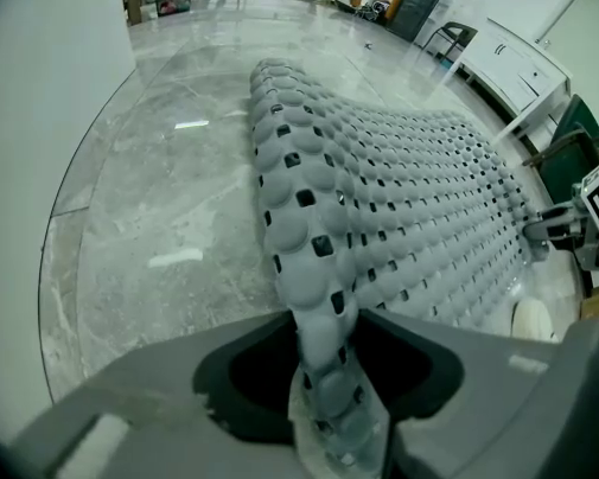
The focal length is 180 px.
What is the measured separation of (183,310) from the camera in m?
0.109

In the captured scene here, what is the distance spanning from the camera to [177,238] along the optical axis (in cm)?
12.3

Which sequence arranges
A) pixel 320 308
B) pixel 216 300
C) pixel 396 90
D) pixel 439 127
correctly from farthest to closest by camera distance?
pixel 396 90
pixel 439 127
pixel 216 300
pixel 320 308

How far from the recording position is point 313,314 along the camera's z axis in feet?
0.279

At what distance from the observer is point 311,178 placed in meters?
0.097

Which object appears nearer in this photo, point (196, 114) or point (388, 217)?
point (388, 217)

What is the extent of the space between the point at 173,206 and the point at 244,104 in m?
0.151

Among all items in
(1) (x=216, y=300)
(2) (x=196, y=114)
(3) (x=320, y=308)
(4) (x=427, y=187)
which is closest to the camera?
(3) (x=320, y=308)

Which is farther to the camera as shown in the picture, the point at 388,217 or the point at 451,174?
the point at 451,174

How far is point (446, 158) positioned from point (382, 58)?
1.856 feet

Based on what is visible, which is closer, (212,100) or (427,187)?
(427,187)

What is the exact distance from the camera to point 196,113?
164 mm

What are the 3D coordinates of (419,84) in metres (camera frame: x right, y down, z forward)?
(0.365, -0.479, 0.356)

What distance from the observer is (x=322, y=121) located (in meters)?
0.113

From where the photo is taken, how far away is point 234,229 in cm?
13.3

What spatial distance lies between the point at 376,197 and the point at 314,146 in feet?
0.211

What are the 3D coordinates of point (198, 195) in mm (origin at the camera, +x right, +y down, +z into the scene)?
(-84, -35, 136)

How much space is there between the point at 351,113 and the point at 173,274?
22.1cm

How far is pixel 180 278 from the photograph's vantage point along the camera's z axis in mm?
115

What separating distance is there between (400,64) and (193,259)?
33.26 inches

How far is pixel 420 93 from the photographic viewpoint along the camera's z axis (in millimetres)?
323

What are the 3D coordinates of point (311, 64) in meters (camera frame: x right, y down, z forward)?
(0.014, -0.341, 0.253)

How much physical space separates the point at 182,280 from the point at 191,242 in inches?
1.10
